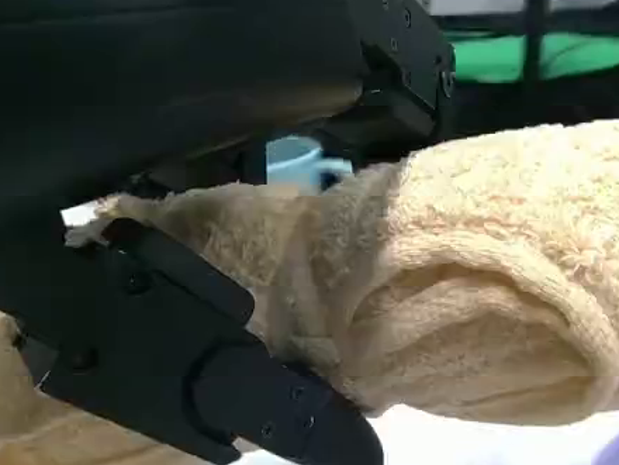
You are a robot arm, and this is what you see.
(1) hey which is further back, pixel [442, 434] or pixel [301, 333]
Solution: pixel [442, 434]
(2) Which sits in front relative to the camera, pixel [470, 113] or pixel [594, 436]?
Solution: pixel [594, 436]
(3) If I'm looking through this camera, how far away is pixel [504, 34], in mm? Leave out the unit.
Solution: 825
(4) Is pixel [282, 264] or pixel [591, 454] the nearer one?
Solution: pixel [282, 264]
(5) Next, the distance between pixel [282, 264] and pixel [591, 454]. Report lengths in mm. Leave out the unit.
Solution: 180
